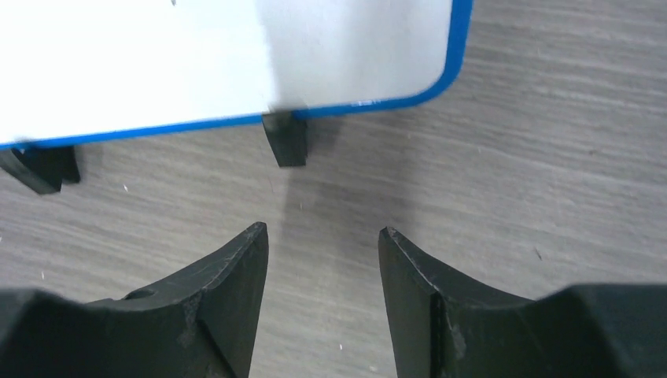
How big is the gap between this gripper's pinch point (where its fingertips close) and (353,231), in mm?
32

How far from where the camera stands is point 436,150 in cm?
16.4

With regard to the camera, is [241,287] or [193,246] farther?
[193,246]

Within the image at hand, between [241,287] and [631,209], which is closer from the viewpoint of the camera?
[241,287]

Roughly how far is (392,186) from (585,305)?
0.444 ft

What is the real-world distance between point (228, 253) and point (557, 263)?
154mm

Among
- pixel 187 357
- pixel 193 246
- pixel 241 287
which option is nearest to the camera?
pixel 187 357

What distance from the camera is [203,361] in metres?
0.075

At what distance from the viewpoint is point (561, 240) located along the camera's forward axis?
16.1 centimetres

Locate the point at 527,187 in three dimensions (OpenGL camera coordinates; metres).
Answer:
(0.094, 0.003, -0.160)

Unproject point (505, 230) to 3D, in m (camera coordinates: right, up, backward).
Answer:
(0.086, -0.018, -0.165)

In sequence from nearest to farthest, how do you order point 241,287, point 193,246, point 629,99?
1. point 241,287
2. point 629,99
3. point 193,246

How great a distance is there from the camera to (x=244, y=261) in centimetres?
10.8

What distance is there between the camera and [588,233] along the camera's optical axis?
159 millimetres

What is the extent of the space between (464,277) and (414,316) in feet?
0.055

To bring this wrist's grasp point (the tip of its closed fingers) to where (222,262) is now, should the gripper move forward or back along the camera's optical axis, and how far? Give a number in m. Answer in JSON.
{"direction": "back", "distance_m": 0.050}

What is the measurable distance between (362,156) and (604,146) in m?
0.109

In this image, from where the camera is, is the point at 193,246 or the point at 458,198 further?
the point at 193,246

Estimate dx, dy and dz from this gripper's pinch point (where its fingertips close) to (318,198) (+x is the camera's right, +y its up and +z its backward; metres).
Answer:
(-0.003, 0.015, -0.028)

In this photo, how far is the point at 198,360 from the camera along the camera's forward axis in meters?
0.072

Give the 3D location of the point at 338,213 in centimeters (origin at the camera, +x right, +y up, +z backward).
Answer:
(0.5, -1.0, -17.7)

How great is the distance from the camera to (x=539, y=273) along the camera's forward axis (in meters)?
0.165

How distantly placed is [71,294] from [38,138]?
0.104 metres

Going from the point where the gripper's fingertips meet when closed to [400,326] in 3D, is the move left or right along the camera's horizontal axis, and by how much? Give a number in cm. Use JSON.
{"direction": "right", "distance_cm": 2.6}

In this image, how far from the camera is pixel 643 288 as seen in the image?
0.116ft

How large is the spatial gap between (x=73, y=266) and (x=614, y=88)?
0.306 meters

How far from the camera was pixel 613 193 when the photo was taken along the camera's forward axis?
154mm
